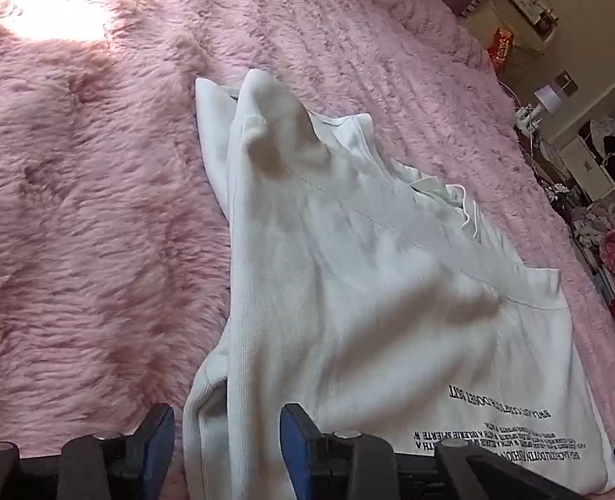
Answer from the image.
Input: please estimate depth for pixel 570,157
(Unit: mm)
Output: Depth: 2690 millimeters.
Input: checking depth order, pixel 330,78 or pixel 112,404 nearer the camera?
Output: I'd say pixel 112,404.
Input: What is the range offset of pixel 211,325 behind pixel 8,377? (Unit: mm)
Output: By about 80 millimeters.
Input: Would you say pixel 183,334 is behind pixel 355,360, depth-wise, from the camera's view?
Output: no
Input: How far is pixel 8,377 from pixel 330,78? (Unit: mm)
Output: Best guess: 479 millimeters.
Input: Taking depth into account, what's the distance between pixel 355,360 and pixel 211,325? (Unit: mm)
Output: About 72 millimeters, straight-line.
